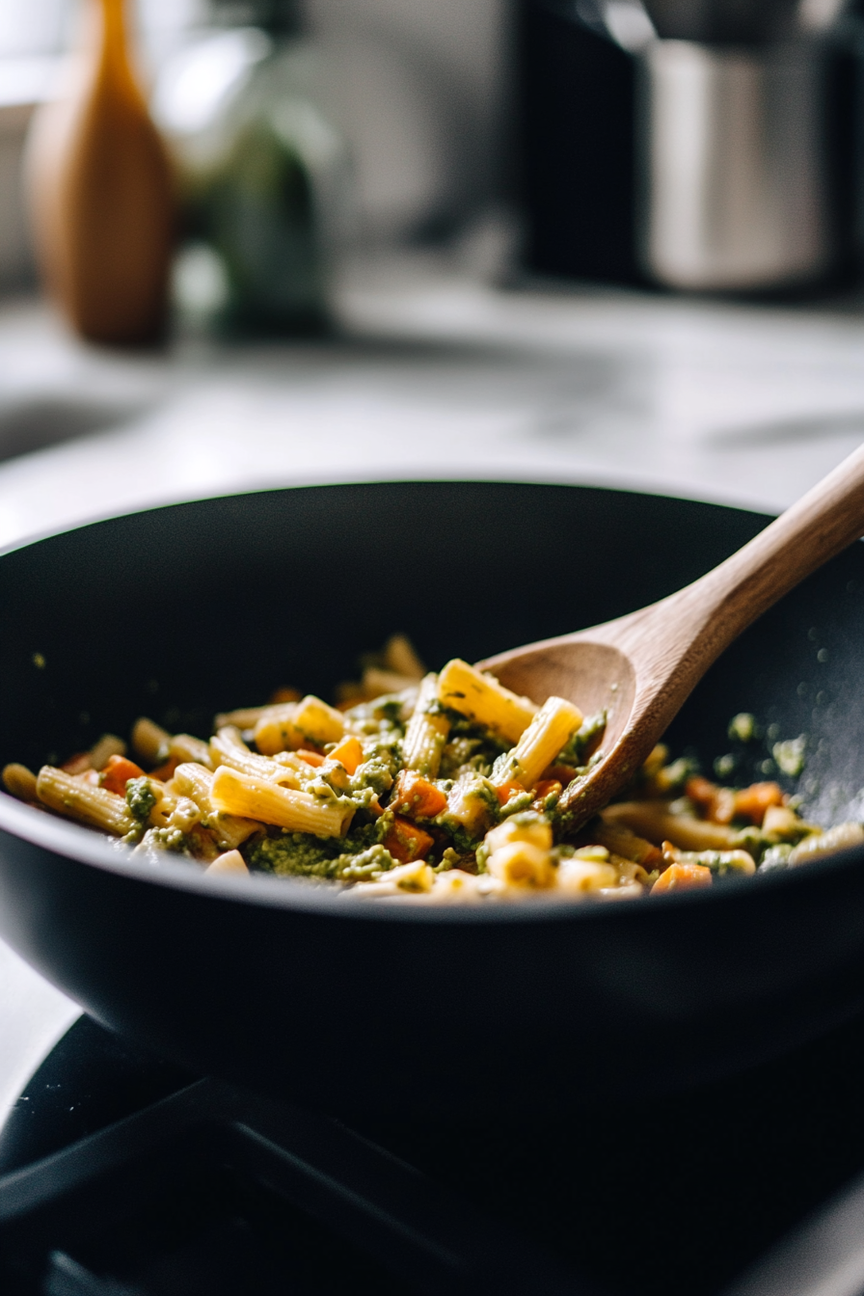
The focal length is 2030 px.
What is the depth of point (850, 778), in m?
0.637
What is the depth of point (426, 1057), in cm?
45.7
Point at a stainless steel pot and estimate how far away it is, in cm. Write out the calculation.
Position in the image: (733, 165)
Edge pixels: (728, 48), (742, 286)
Apparent size = sqrt((742 - 728)^2 + (286 - 48)^2) = 238 px
Physical size: about 14.0 cm
Depth = focal length * physical size / apparent size = 2030 * 14.0 / 238 = 119.4 cm
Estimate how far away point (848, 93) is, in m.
1.201
